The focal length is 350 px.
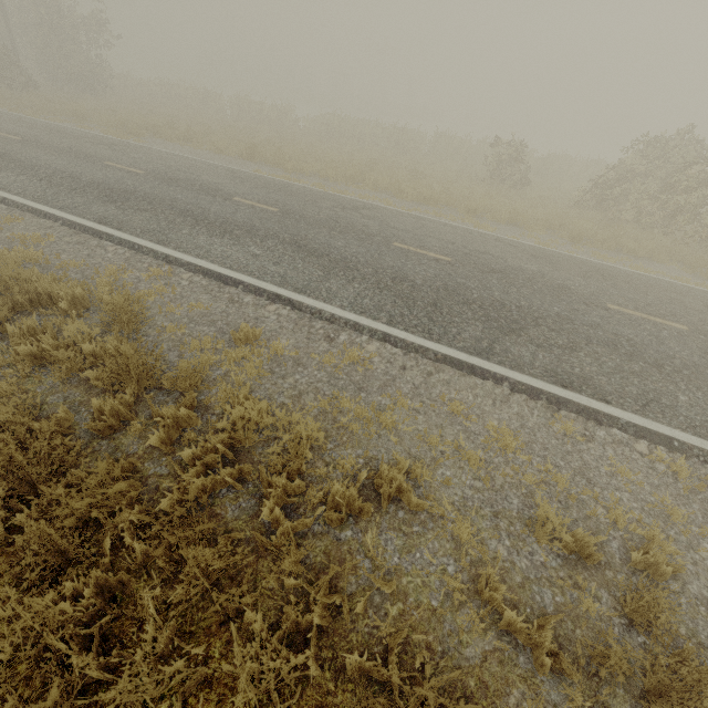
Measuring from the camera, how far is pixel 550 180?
20672mm

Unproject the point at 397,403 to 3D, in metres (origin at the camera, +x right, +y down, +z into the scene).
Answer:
(0.58, 0.66, 4.73)

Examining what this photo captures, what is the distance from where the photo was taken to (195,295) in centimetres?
636

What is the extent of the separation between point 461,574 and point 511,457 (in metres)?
1.59

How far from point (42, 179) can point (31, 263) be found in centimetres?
501

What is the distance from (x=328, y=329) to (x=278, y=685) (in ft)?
14.7

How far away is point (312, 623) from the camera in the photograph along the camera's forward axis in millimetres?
2854

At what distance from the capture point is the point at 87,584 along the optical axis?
2.71 metres

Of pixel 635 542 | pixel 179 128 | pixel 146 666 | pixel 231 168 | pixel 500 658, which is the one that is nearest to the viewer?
pixel 146 666

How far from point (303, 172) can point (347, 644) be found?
16.4 meters

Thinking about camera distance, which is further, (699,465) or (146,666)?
(699,465)

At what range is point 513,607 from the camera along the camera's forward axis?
10.1ft

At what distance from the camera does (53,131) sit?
570 inches

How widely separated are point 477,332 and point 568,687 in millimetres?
4587

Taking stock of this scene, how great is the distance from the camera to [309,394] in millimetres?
4770

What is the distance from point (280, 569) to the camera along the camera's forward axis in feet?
9.84

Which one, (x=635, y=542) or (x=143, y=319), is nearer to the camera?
(x=635, y=542)

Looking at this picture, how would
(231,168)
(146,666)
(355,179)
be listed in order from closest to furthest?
(146,666), (231,168), (355,179)

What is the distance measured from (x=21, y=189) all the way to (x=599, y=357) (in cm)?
1354

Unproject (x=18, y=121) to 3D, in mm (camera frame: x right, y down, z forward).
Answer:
(-14390, -9980, 15172)

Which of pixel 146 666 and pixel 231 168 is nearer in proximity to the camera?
pixel 146 666
